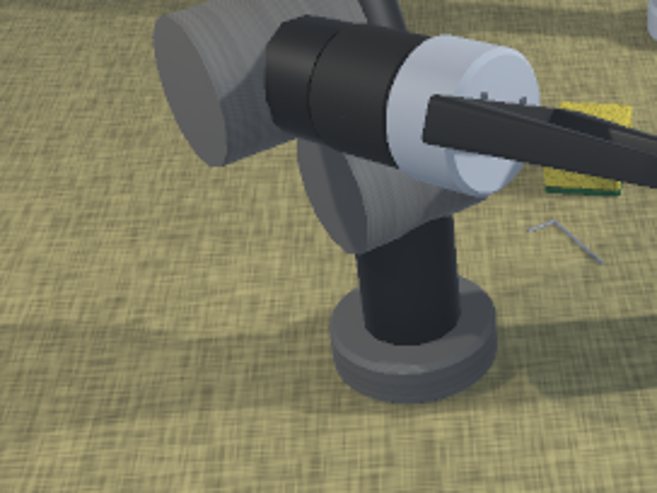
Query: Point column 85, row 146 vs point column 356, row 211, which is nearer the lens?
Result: point column 356, row 211
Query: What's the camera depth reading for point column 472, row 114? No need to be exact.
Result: 635 mm
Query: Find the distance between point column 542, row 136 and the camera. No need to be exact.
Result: 618 mm
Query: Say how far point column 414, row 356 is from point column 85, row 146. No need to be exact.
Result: 494 mm
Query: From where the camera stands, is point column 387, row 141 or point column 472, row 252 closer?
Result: point column 387, row 141
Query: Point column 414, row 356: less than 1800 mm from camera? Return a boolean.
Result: true
